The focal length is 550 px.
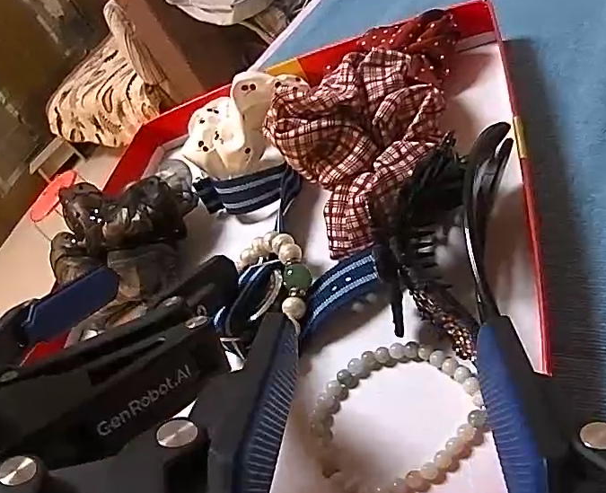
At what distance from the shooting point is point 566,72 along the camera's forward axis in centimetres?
24.1

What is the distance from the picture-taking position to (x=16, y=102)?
10.565ft

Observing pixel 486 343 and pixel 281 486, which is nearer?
pixel 486 343

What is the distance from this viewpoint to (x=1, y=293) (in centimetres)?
271.5

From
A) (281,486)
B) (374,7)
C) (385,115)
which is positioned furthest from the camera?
(374,7)

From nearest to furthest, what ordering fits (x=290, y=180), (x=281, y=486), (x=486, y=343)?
(x=486, y=343) → (x=281, y=486) → (x=290, y=180)

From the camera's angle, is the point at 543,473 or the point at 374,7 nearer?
the point at 543,473

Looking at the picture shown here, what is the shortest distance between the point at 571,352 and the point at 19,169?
3.740 meters

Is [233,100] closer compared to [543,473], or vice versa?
[543,473]

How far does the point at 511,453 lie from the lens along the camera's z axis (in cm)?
8.5

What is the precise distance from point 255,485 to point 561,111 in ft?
0.709

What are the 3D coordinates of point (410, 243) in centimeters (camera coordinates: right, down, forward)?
(3.8, -0.1, 19.1)

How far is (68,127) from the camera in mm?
2905

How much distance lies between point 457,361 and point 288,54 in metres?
0.311

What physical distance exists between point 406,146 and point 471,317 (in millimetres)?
72

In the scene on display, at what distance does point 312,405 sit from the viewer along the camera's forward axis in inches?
7.90

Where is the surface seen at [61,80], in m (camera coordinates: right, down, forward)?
(-1.695, -1.078, 3.408)

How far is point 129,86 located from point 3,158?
1.669 metres

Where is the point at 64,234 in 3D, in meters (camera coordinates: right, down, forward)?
(-0.139, -0.004, 0.299)

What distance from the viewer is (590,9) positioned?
0.260 metres

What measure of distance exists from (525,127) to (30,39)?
378.2 cm

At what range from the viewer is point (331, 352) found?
210 millimetres

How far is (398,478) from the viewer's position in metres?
0.165
